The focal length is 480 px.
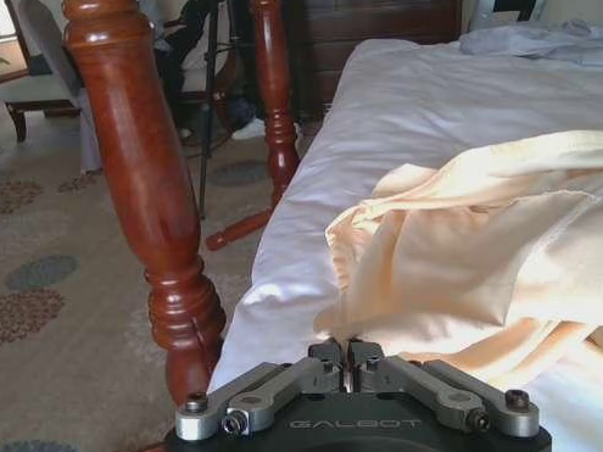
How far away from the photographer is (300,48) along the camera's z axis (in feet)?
10.374

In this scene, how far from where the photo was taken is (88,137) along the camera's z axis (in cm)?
261.8

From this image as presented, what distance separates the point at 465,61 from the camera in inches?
51.28

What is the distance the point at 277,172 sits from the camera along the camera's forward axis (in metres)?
1.515

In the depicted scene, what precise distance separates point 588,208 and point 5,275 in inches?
76.20

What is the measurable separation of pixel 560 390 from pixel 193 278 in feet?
1.499

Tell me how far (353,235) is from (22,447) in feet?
3.414

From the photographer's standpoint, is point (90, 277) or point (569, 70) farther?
point (90, 277)

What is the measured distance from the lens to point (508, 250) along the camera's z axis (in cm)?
33.2

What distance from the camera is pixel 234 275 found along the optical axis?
5.264ft

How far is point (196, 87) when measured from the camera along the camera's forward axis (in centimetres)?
313.8

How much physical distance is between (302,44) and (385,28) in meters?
0.538

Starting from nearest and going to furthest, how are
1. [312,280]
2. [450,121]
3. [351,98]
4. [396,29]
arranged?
[312,280]
[450,121]
[351,98]
[396,29]

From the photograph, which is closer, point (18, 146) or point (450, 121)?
point (450, 121)

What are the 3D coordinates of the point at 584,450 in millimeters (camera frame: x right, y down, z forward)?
(156, 124, 254)

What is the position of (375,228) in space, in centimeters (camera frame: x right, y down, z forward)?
(7.1, 0.2, 45.7)

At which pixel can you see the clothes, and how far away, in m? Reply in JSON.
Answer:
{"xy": [532, 261], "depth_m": 0.312}

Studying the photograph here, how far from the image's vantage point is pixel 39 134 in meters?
3.591
